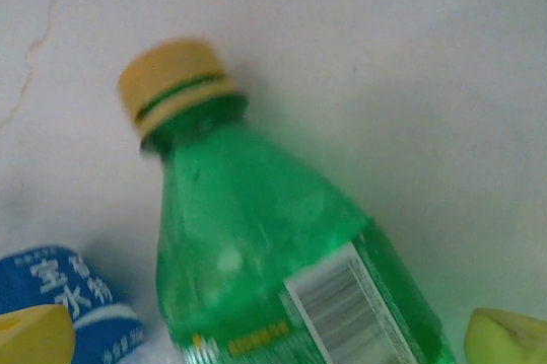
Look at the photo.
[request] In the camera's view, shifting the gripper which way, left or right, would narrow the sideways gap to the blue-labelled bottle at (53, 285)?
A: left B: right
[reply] A
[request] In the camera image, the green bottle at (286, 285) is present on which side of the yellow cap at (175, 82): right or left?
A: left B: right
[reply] B
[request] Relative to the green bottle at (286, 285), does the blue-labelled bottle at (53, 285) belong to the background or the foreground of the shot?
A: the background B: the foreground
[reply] A
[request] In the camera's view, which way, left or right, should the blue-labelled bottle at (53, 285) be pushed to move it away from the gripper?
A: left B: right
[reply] A
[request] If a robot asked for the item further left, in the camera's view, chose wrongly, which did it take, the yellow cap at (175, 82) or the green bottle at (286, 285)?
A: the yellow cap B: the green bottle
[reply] B
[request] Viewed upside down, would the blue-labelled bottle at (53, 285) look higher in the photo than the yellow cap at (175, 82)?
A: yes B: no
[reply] A
